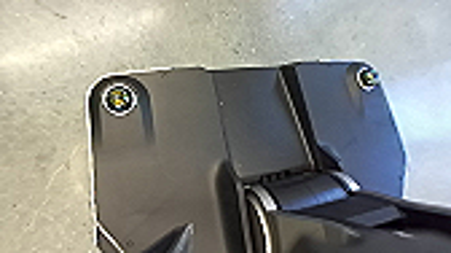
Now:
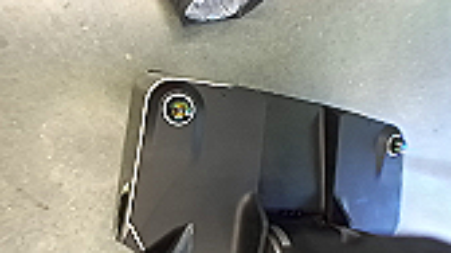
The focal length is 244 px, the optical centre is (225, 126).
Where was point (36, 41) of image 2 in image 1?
[3, 99]
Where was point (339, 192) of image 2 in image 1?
[321, 138]
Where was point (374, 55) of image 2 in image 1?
[332, 18]
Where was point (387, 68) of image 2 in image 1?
[351, 27]
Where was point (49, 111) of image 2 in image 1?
[29, 159]
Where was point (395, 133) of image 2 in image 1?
[363, 67]
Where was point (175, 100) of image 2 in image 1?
[113, 91]
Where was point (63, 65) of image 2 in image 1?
[32, 113]
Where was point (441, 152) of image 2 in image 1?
[447, 90]
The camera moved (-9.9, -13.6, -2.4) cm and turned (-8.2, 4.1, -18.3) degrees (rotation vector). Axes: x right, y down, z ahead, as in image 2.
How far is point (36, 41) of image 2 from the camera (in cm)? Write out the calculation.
Match in image 1: (3, 99)
Lens distortion: small
Corrected for the turn = (3, 99) rotated by (8.2, -4.1, 18.3) degrees = (-15, -21)
Disparity in y = -21 - 41 = -62 px
Pixels from centre = -21 - 126 = -147 px
Depth = (focal length * move down - pixels from centre * move ahead) / disparity = (244 * (-13.6) - (-147) * (-2.4)) / (-62) = (-3318.4 - 352.8) / (-62) = -3671.2 / (-62) = 59.2 cm
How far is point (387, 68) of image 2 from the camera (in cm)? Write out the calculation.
Match in image 1: (351, 27)
Lens distortion: small
Corrected for the turn = (351, 27) rotated by (8.2, -4.1, 18.3) degrees = (367, 33)
Disparity in y = 33 - 68 = -35 px
Pixels from centre = 33 - 126 = -93 px
Depth = (focal length * move down - pixels from centre * move ahead) / disparity = (244 * (-13.6) - (-93) * (-2.4)) / (-35) = (-3318.4 - 223.2) / (-35) = -3541.6 / (-35) = 101.2 cm
